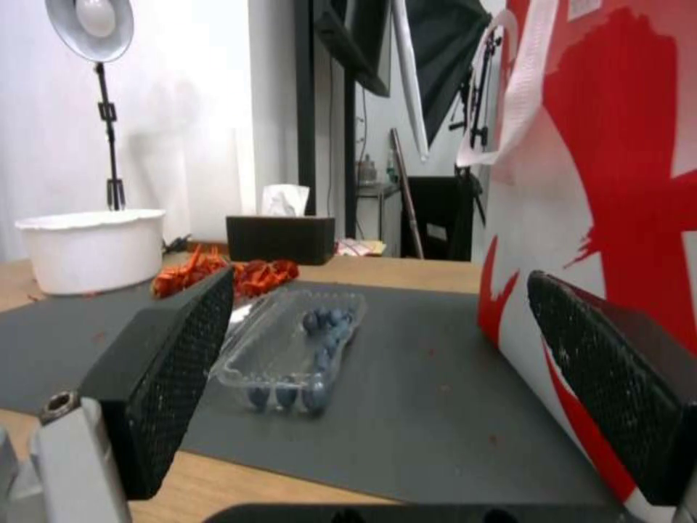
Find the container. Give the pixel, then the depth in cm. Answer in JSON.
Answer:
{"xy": [298, 349], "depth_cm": 40.9}

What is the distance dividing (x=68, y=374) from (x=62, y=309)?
22.0cm

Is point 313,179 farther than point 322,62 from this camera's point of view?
No

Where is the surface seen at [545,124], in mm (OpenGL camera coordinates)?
(142, 75, -253)

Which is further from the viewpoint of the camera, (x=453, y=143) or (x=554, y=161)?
(x=453, y=143)

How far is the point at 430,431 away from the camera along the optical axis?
11.03 inches

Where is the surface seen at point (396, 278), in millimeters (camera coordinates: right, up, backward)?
(88, -22, -667)

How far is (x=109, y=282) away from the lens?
0.59m

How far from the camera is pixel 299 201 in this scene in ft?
2.63

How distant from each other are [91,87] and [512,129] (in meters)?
1.12

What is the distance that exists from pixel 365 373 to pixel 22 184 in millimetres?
1224

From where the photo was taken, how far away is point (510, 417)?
0.963 ft

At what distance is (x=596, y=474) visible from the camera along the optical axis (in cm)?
23.5

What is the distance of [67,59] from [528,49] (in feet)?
3.88

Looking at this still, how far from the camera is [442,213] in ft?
8.74

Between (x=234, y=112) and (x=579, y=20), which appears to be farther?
(x=234, y=112)

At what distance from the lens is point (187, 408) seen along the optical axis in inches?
3.56

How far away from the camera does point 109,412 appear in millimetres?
68
